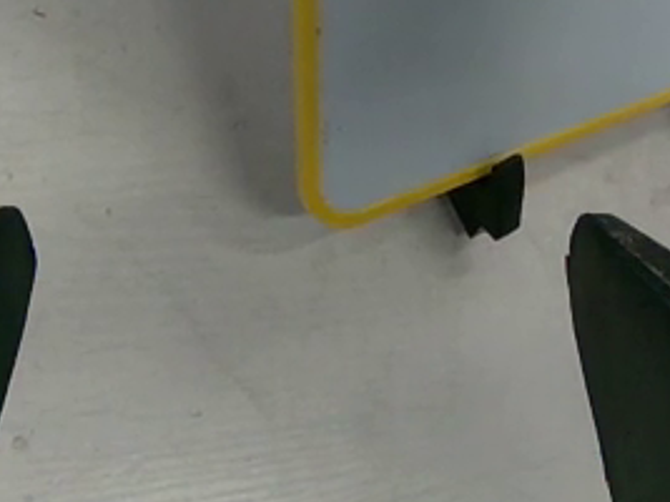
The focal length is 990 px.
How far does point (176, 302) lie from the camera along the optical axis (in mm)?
322

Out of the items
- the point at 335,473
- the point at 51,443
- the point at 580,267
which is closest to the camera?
the point at 580,267

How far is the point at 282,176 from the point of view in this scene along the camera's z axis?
13.54 inches

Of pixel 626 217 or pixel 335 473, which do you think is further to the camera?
pixel 626 217

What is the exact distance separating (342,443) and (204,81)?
131 millimetres

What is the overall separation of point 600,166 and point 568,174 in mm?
19

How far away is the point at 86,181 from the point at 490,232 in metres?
0.144

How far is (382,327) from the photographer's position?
0.357 meters

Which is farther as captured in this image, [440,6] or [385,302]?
[385,302]

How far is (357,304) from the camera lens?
353 millimetres

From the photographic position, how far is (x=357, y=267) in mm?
355

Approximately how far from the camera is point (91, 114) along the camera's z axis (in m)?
0.314

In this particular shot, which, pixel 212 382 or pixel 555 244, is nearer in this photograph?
pixel 212 382

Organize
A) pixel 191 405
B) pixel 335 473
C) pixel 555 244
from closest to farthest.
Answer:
pixel 191 405 → pixel 335 473 → pixel 555 244

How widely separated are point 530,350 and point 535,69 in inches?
4.34

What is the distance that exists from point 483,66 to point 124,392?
156 mm

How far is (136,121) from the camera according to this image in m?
0.321

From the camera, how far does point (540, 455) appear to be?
38.3 centimetres

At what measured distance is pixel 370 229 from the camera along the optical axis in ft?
1.176

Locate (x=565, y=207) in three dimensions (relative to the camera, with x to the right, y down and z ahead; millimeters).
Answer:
(94, -18, 403)

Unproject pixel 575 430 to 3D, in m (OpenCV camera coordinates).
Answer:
(0.093, 0.068, 0.392)

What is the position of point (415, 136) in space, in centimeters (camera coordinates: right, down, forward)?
(2.7, -3.8, 32.4)
